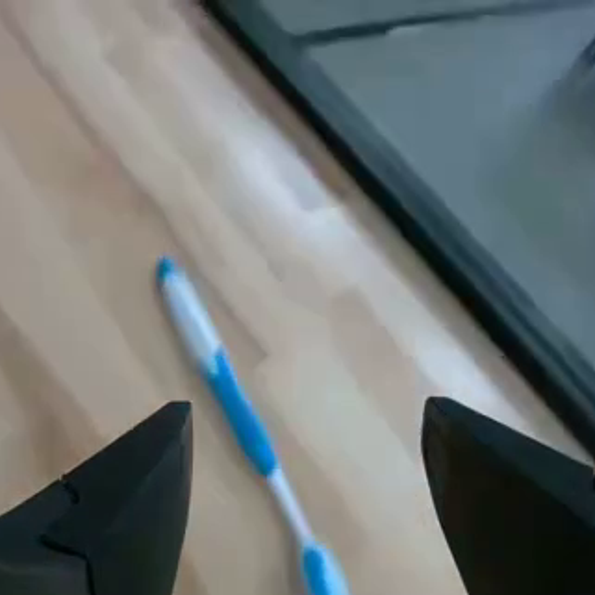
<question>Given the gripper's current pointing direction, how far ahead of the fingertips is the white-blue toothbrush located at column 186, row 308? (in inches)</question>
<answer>7.1 inches.</answer>
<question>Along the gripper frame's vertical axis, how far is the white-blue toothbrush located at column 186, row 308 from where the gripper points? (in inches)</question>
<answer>Down 1.5 inches.</answer>
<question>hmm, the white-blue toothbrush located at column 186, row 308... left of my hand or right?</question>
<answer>Left.</answer>
